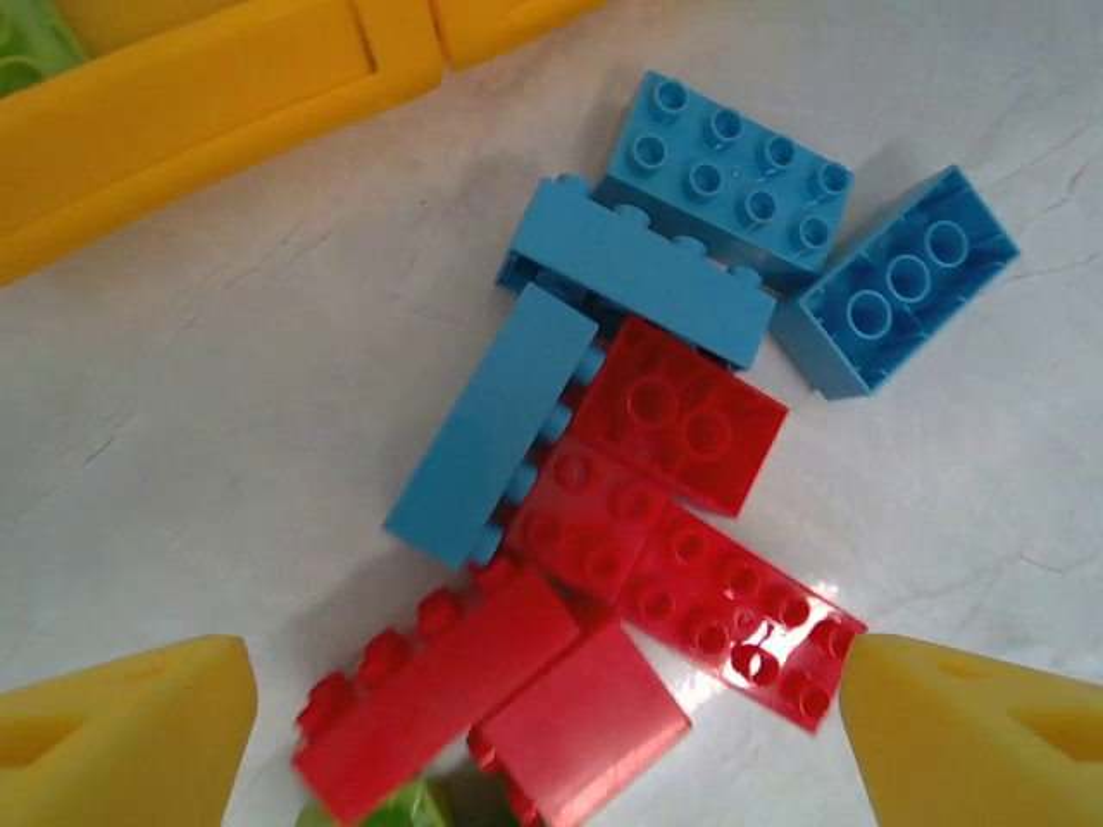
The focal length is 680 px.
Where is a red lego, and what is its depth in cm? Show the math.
Pixel: (660, 409)
Edges: (599, 372), (761, 465)
Size in the image = sqrt((761 - 599)^2 + (465 - 372)^2) = 187 px
True size: about 4.7 cm
Depth = focal length * true size / size in the image = 680 * 4.7 / 187 = 17.1 cm
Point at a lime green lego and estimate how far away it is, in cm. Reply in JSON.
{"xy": [40, 47], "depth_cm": 15.4}
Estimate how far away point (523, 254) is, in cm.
15.2
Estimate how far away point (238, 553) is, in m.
0.166
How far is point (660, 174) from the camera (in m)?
0.173
